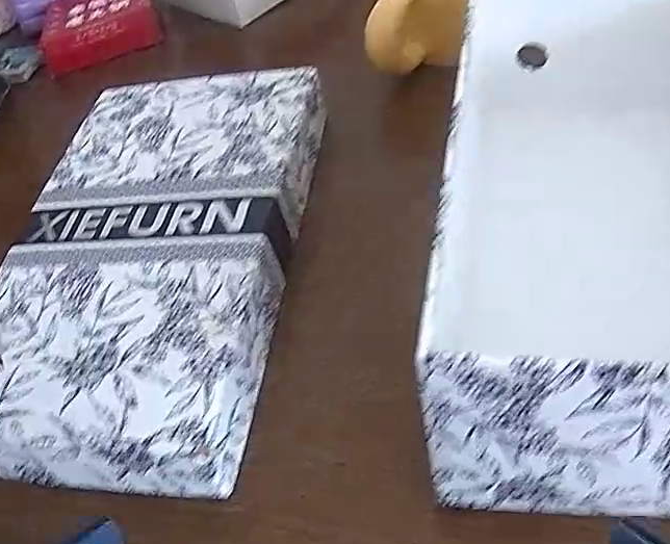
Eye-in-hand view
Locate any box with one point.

[639, 421]

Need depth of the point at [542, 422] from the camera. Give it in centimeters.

23.8 cm

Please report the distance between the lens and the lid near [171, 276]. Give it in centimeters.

33.7 cm

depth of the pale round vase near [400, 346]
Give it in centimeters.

I can't see the pale round vase here.

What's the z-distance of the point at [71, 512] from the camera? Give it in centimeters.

29.9 cm

